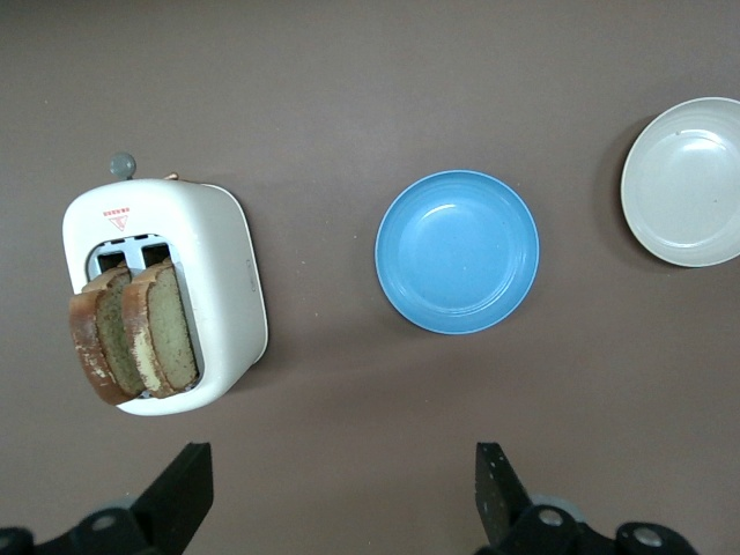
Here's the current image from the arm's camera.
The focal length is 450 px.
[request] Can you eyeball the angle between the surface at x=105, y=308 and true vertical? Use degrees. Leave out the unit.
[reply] 4
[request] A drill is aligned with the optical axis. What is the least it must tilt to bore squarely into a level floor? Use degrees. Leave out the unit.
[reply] 7
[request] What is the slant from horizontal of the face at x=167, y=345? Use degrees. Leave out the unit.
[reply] 85
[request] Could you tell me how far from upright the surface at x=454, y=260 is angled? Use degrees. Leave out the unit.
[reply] 89
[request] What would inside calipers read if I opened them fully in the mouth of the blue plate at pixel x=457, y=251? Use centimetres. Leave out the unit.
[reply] 19
